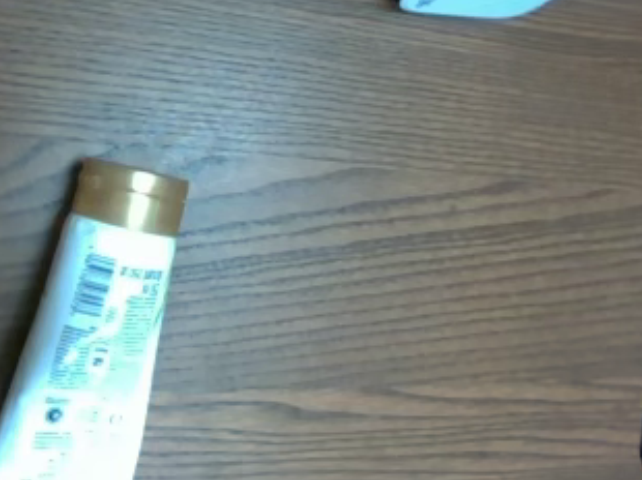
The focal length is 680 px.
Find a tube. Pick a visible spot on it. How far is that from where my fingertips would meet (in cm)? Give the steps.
Where the fingertips would meet: at (271, 406), depth ~ 9.5 cm
Tube: at (65, 443), depth ~ 28.5 cm
Forward = object depth - fingertip depth = 28.5 - 9.5 = 19.0 cm
Right of the fingertips ~ -9.0 cm
Down from the fingertips ~ 8.4 cm
Straight-line distance = sqrt(forward**2 + right**2 + down**2) = sqrt(19.0**2 + (-9.0)**2 + 8.4**2) = 22.6 cm
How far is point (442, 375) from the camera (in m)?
0.384
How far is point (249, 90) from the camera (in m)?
0.354
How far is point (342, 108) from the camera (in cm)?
37.1
